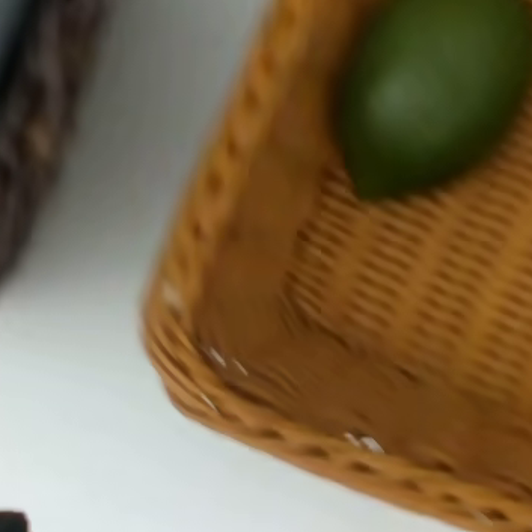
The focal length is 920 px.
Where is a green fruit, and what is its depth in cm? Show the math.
Location: (439, 73)
Edges: (361, 36), (506, 132)
Size in pixels = √((506 − 361)² + (132 − 36)²) = 174 px
Actual size ≈ 5.5 cm
Distance from the camera = focal length × actual size / size in pixels = 920 × 5.5 / 174 = 29.1 cm
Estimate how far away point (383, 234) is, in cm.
31.9
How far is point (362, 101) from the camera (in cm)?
28.9
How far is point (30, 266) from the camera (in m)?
0.328
